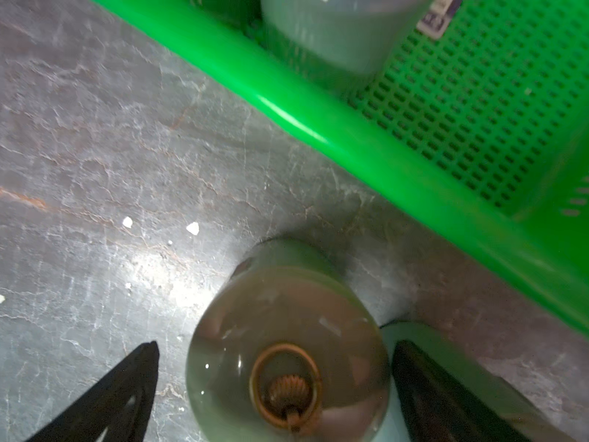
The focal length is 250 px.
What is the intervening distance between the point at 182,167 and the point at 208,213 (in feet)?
0.12

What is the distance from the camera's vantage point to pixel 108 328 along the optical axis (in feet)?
0.57

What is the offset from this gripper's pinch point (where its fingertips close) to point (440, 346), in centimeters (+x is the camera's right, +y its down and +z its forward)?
(9.2, 1.8, 5.7)

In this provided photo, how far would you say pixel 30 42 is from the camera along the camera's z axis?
0.16 metres

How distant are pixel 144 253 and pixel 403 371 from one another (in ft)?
0.56

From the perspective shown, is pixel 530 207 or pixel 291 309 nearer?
pixel 291 309

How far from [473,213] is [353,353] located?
0.06 m

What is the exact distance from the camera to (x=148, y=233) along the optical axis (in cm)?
17.1

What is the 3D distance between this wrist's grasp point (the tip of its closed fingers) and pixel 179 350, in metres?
0.12

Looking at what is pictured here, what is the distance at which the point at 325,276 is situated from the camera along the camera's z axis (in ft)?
0.32

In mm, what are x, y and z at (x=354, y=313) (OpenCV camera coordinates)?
(21, 31, 92)

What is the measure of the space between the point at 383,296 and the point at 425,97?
0.13 m

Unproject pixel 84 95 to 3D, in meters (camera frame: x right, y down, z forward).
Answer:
(-0.151, -0.084, 0.162)

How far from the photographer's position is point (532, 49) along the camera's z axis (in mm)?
175

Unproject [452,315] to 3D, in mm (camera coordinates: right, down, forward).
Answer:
(111, 62, 188)

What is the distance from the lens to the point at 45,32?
0.517 feet

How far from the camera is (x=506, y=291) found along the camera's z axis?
18.9cm

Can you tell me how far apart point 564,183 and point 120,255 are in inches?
11.70

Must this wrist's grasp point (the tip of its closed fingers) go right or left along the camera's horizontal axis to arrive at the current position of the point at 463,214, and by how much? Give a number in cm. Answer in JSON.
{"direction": "right", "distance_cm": 6.0}

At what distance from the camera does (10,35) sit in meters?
0.16

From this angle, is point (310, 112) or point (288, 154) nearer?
point (310, 112)

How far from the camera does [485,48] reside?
173mm

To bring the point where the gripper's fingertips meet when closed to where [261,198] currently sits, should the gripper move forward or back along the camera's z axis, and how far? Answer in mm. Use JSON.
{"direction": "forward", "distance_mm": 79}

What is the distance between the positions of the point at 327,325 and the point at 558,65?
0.732ft

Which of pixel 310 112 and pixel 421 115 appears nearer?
pixel 310 112
